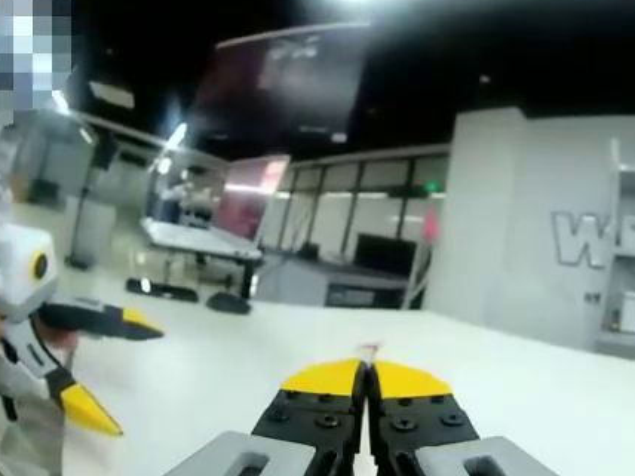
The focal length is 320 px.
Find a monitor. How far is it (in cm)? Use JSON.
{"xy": [252, 180], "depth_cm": 83.0}
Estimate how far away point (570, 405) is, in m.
0.37
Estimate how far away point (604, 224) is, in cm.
208.8
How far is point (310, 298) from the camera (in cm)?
231.2
